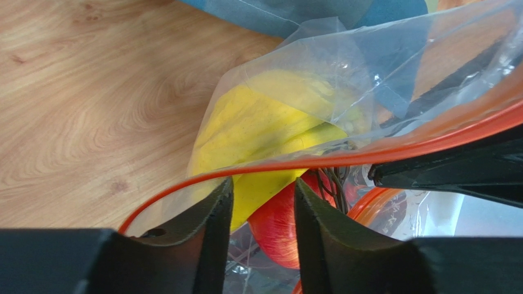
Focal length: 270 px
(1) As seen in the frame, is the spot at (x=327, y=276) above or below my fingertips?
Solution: Below.
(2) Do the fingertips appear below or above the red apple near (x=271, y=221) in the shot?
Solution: Above.
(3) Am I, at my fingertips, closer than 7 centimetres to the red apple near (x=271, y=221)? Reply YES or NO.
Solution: YES.
